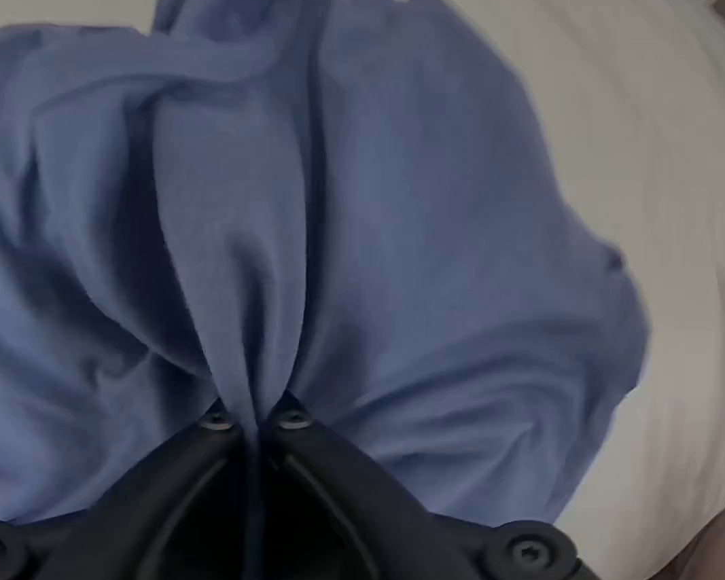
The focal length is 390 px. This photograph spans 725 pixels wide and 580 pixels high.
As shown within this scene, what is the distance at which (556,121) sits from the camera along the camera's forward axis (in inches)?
8.18

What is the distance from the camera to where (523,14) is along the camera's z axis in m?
0.233

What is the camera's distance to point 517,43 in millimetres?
217

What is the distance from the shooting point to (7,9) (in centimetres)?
11.2

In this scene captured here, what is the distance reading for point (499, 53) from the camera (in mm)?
208
